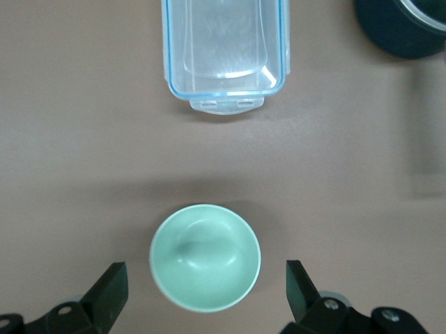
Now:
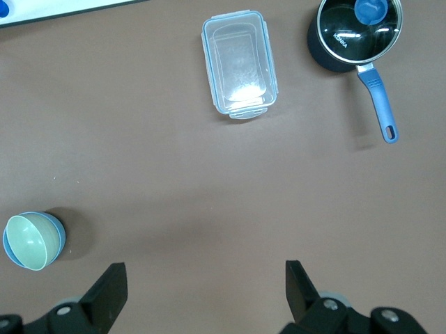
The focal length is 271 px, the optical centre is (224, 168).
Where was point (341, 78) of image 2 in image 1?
[404, 68]
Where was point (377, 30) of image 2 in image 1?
out of view
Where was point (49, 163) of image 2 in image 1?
out of view
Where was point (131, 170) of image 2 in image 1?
[20, 176]
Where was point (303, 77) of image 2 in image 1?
[337, 58]
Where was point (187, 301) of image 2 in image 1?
out of view
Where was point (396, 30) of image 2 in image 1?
out of view
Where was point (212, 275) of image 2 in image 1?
out of view
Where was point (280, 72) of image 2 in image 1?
[298, 43]
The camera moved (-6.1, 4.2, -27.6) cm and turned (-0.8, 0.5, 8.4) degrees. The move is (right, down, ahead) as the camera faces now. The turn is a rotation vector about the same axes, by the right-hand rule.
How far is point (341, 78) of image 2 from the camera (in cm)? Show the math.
Match in image 1: (404, 68)
Lens distortion: small
Without the rotation = (404, 68) rotated by (0.8, -0.5, -8.4) degrees = (385, 39)
Parallax in x = 385 - 341 = 44 px
Pixels from centre = 385 - 224 = 161 px
Depth = (focal length × move right - pixels from centre × move ahead) / parallax = (271 × (-6.1) - 161 × (-27.6)) / 44 = (-1653.1 - (-4443.6)) / 44 = 2790.5 / 44 = 63.4 cm
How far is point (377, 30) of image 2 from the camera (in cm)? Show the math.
Match in image 1: out of view, so can't triangulate
Depth by eye ≈ 56.3 cm
